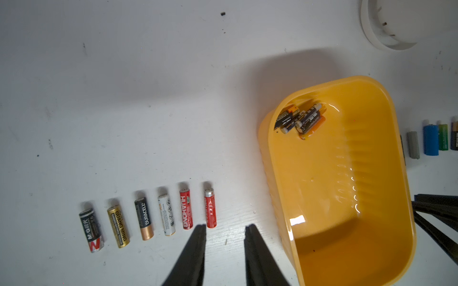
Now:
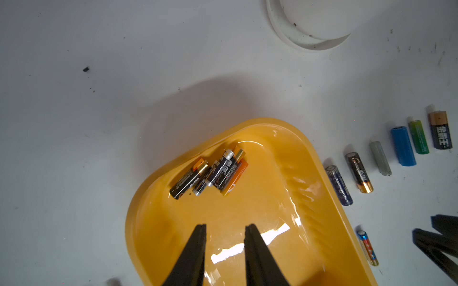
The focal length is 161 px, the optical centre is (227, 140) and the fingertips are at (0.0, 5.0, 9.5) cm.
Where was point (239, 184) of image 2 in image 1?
[315, 133]
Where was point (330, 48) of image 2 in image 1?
[399, 49]
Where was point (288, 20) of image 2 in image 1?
[378, 20]
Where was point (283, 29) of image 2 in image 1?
[371, 26]
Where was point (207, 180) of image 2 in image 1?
[299, 121]
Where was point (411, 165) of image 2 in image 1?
[434, 155]
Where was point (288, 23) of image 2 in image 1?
[376, 23]
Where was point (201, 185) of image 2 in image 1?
[290, 126]
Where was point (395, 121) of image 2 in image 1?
[429, 121]
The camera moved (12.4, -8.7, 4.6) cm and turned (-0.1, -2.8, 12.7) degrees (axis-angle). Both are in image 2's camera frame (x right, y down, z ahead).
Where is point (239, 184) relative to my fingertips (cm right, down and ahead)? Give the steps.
Same point in image 1: (315, 133)
Lens distortion: small
Corrected for the turn = (315, 133) rotated by (0.1, 2.8, -12.7) degrees = (322, 112)
Shift in x = 322 − 239 = 83 px
Pixels from centre = 322 − 227 = 95 px
Depth = (focal length × move right − pixels from centre × move ahead) / shift = (161 × 12.4 − 95 × 4.6) / 83 = (1996.4 − 437) / 83 = 1559.4 / 83 = 18.8 cm
Right of the camera ≈ 1.4 cm
Down from the camera ≈ 4.8 cm
From the fingertips = (right, down, depth) − fingertips = (1.4, 4.8, 18.8) − (0.0, 5.0, 9.5) = (1.4, -0.2, 9.3) cm
Between the fingers? no
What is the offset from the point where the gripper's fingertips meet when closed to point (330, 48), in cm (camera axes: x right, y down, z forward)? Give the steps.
Same point in image 1: (399, 49)
Lens distortion: small
Corrected for the turn = (399, 49) rotated by (0.1, 2.8, -12.7) degrees = (391, 5)
Shift in x = 391 − 330 = 61 px
Pixels from centre = 391 − 227 = 164 px
Depth = (focal length × move right − pixels from centre × move ahead) / shift = (161 × 12.4 − 164 × 4.6) / 61 = (1996.4 − 754.4) / 61 = 1242 / 61 = 20.4 cm
Right of the camera ≈ 13.1 cm
Down from the camera ≈ -11.0 cm
From the fingertips = (right, down, depth) − fingertips = (13.1, -11.0, 20.4) − (0.0, 5.0, 9.5) = (13.1, -16.0, 10.9) cm
Between the fingers? no
